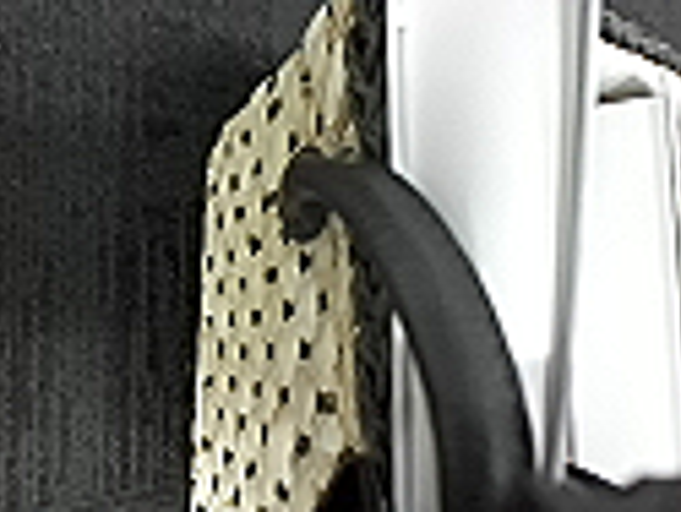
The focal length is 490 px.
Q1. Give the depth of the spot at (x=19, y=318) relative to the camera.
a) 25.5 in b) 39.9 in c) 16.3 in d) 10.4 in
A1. d

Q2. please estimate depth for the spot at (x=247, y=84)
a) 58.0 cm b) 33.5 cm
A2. b

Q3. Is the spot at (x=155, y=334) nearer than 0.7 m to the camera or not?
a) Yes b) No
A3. a

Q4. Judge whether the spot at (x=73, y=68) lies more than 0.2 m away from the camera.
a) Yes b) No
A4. a

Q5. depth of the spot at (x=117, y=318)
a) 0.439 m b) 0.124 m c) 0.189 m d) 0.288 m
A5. d

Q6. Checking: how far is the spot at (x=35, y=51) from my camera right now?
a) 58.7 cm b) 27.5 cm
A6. b

